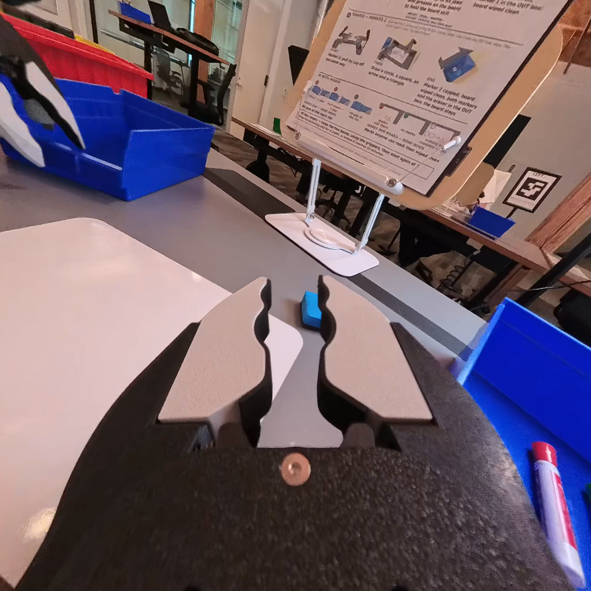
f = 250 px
> The blue eraser at (311, 309) and the spot at pixel (348, 165): how much farther off is the second one? No need to be exact.
Approx. 4 inches
